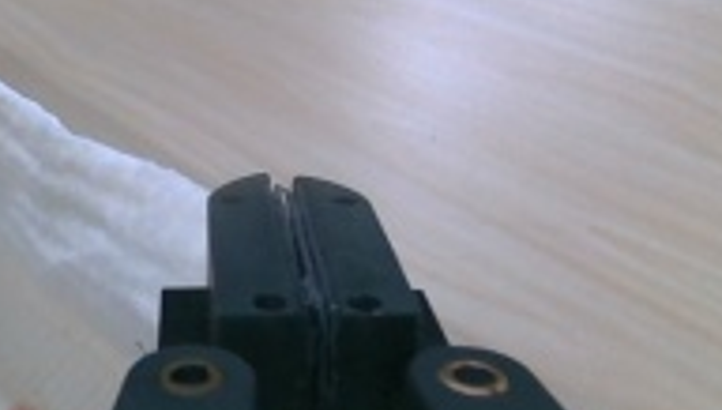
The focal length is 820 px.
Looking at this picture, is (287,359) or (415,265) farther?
(415,265)

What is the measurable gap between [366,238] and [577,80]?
0.987 feet

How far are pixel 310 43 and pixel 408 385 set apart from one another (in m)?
0.35

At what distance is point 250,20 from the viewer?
16.77 inches

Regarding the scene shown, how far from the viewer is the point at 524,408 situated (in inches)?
2.76

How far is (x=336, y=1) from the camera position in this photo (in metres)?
0.44

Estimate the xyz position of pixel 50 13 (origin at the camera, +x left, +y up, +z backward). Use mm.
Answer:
(177, 110, -443)

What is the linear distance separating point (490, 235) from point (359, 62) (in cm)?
12.5

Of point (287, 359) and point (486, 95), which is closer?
point (287, 359)

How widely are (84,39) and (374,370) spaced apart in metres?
0.39

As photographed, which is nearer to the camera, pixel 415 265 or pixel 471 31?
pixel 415 265

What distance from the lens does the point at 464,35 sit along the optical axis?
16.03 inches

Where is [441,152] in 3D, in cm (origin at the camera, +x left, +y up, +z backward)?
(-3.1, 2.2, -34.4)

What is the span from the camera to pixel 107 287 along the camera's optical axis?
7.02 inches

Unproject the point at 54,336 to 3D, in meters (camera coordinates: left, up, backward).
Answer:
(0.109, -0.047, -0.277)

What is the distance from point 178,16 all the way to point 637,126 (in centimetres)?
23.2

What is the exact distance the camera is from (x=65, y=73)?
398 mm

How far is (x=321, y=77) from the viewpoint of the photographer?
1.265 ft

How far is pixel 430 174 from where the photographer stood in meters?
0.34

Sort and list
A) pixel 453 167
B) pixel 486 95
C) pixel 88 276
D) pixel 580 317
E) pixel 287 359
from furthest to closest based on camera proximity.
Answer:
pixel 486 95
pixel 453 167
pixel 580 317
pixel 88 276
pixel 287 359

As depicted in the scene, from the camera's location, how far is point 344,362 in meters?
0.08

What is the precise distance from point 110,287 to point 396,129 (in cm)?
19.8

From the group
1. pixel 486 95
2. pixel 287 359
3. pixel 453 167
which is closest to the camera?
pixel 287 359
